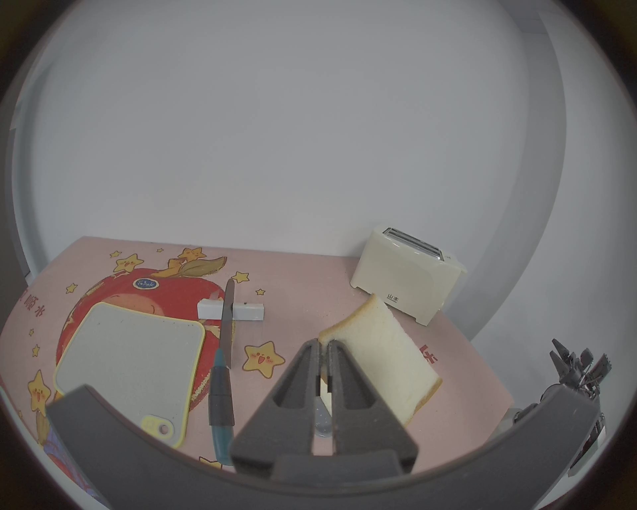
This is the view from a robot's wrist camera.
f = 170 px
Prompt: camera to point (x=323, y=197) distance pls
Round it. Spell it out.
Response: forty-nine centimetres

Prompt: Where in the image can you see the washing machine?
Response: not found

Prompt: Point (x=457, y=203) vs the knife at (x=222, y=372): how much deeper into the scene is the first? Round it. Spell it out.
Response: forty-eight centimetres

